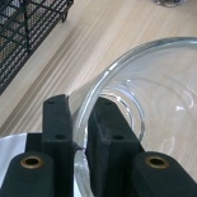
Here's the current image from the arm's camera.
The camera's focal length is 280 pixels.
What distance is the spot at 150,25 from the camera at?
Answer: 0.356 metres
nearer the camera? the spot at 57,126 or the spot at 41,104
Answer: the spot at 57,126
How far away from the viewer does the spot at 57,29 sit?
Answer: 0.334 metres
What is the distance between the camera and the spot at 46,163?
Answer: 0.072 metres
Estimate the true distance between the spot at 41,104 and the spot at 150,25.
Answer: 0.175 metres
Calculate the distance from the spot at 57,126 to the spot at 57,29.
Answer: 0.265 metres
